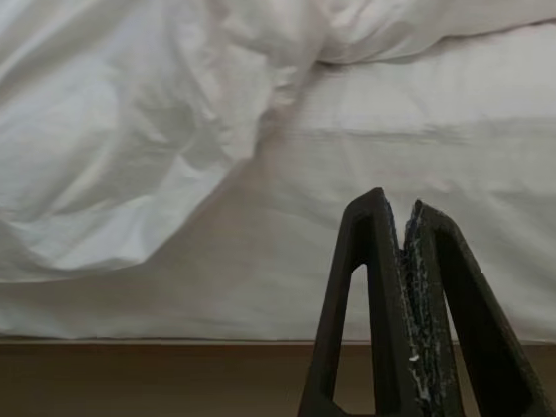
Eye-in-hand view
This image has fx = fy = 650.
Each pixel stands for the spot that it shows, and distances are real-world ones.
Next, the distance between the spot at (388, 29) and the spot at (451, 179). 13 centimetres
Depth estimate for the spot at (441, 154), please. 53 centimetres
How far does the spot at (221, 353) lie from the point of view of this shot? 75 centimetres
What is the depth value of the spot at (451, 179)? 54 centimetres
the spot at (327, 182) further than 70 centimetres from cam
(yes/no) no
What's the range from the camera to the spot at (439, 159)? 53 centimetres
